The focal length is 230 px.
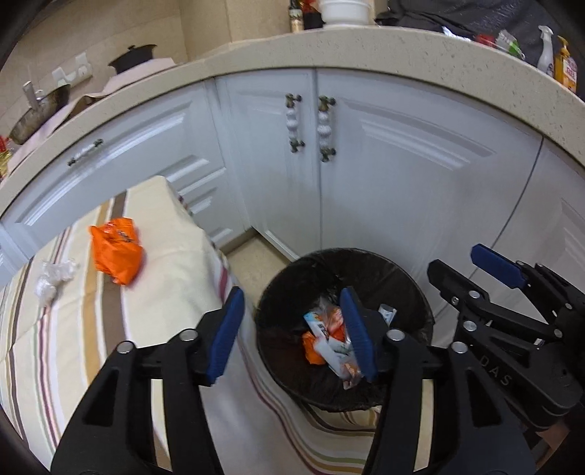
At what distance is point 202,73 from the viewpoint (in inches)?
18.67

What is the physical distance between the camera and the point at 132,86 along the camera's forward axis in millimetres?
362

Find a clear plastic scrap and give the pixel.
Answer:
[52, 279]

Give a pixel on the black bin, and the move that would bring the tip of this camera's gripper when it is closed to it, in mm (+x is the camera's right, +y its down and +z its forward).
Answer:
[418,294], offset (205, 61, 192)

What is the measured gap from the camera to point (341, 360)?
327 mm

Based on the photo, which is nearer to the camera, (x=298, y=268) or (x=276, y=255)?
(x=298, y=268)

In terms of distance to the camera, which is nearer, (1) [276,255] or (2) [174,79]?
(2) [174,79]

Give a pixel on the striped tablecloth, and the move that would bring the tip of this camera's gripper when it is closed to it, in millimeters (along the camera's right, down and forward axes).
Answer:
(164, 284), offset (-108, 6, 33)

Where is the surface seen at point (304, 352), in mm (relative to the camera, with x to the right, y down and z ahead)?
(18, 199, 350)

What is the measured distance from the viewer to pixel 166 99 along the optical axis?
18.33 inches

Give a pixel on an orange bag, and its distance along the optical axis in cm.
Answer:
(117, 250), 15.1 cm

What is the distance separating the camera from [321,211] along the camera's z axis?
1.688ft

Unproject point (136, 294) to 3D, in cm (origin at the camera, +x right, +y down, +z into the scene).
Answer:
(-13.8, 5.1, 15.8)

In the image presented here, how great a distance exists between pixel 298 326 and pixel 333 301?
0.313 feet

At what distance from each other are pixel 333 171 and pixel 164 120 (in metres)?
0.494

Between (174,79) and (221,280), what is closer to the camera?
(221,280)

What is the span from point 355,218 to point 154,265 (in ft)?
1.200

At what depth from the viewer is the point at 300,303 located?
0.426 metres

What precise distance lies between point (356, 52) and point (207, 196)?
670 millimetres

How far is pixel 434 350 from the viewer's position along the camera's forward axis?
0.069 meters

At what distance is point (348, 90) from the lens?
0.280 meters
